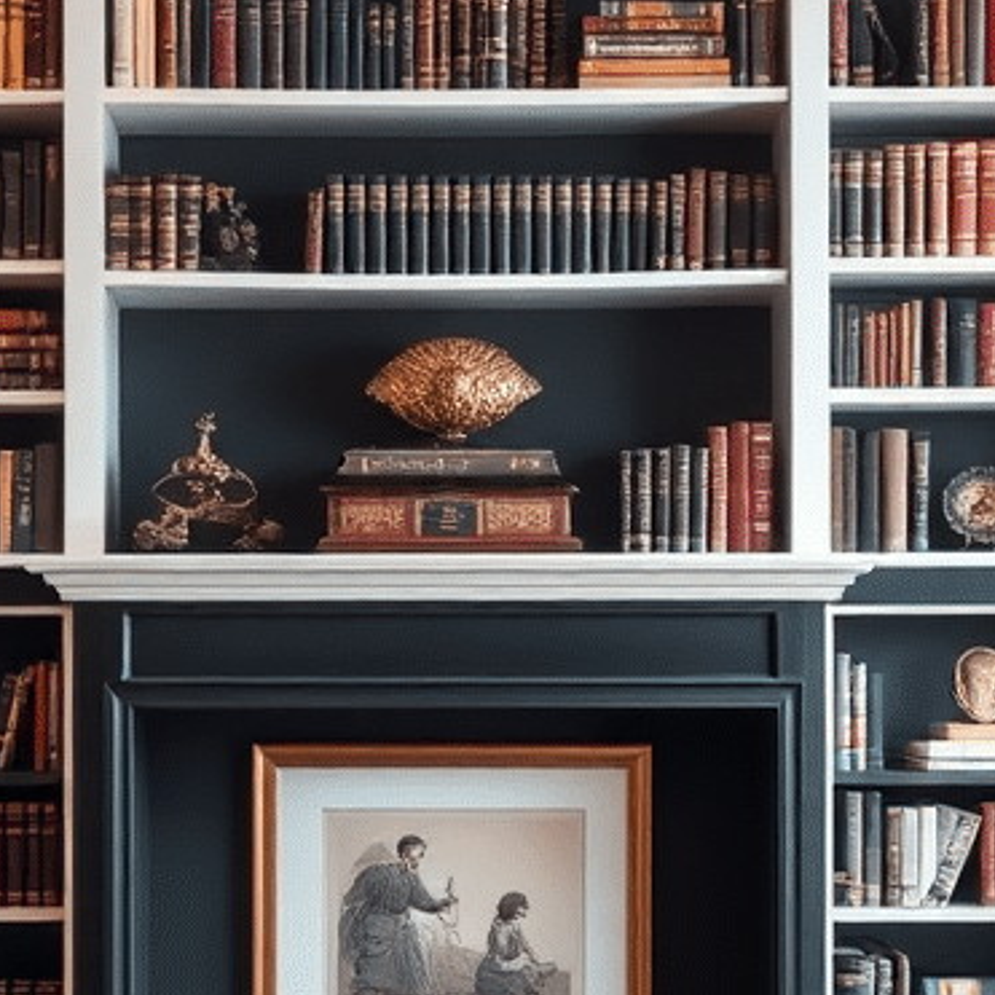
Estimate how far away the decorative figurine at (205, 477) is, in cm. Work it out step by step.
Edge pixels: (131, 538), (283, 537)
Actual size ≈ 31.3 cm
Size in the image = √((283 − 131)² + (538 − 537)²) = 152 px
Focal length ≈ 2790 px
Distance from the camera = focal length × actual size ÷ size in the image = 2790 × 31.3 ÷ 152 = 574.5 cm
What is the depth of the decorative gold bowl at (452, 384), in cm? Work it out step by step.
Edge pixels: (366, 385), (540, 385)
Actual size ≈ 35.4 cm
Size in the image = 540 − 366 = 174 px
Distance from the camera = focal length × actual size ÷ size in the image = 2790 × 35.4 ÷ 174 = 567.6 cm
